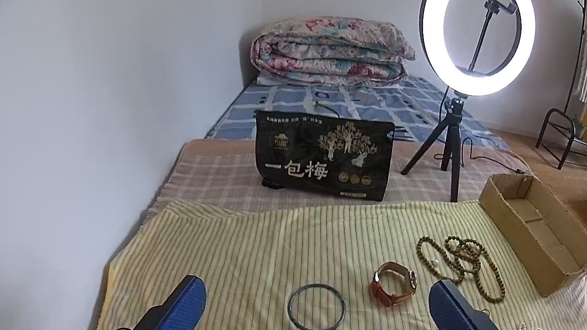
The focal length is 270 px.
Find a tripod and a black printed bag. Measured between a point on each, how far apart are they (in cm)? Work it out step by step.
Tripod: at (455, 138), depth ≈ 45.3 cm
Black printed bag: at (325, 156), depth ≈ 45.9 cm
Offset in the image plane ≈ 25.3 cm
Depth offset = 45.9 - 45.3 = 0.6 cm
Distance = sqrt(offset in the image plane^2 + depth offset^2) = sqrt(25.3^2 + 0.6^2) = 25.3 cm
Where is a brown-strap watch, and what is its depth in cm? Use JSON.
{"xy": [393, 287], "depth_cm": 34.0}
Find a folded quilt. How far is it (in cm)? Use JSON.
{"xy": [331, 51], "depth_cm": 105.5}
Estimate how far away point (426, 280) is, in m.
0.344
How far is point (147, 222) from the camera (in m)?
0.390
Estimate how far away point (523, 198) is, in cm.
48.7
